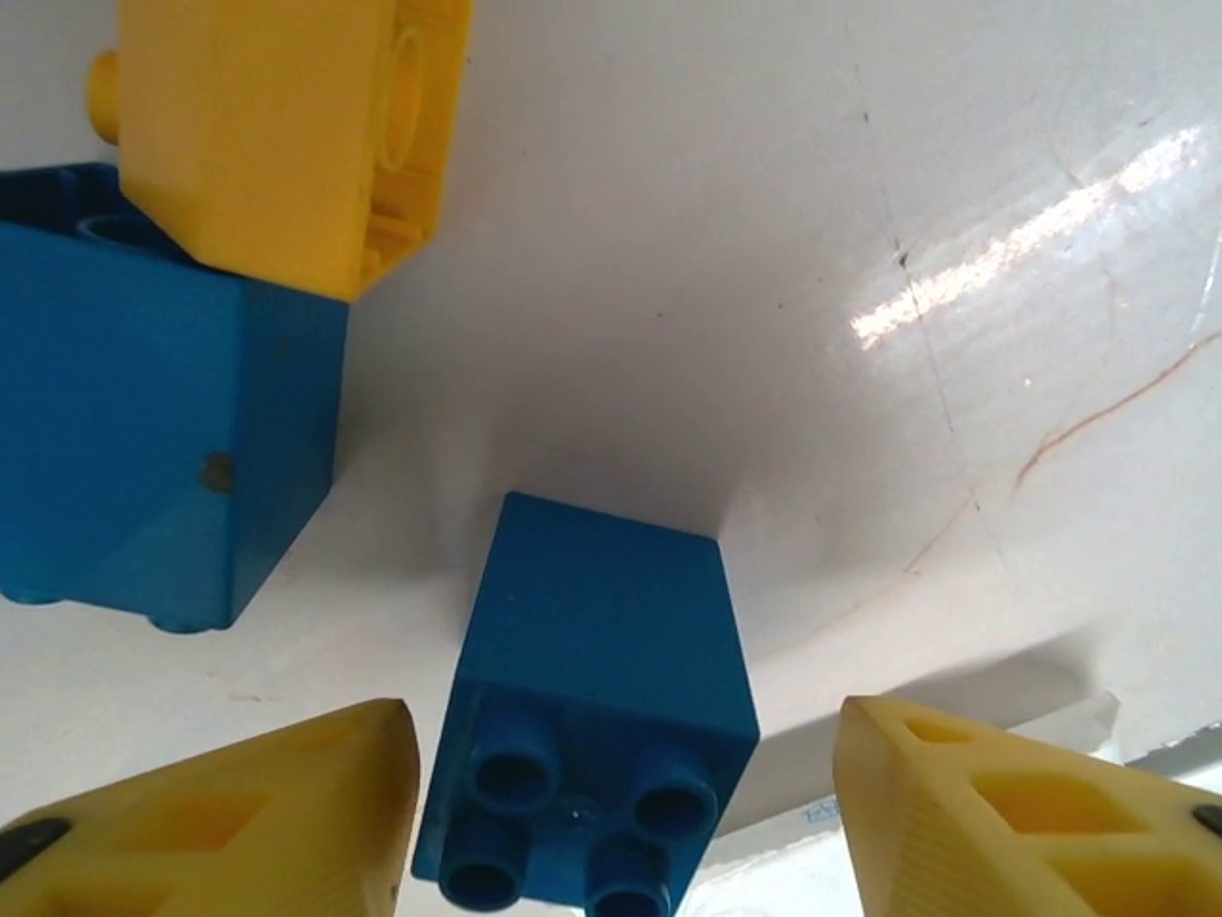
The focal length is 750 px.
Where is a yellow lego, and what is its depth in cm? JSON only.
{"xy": [281, 128], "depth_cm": 5.9}
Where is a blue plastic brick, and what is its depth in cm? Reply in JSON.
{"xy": [600, 734], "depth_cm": 7.7}
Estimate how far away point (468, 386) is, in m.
0.100
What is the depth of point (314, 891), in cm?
6.6
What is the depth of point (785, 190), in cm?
8.9
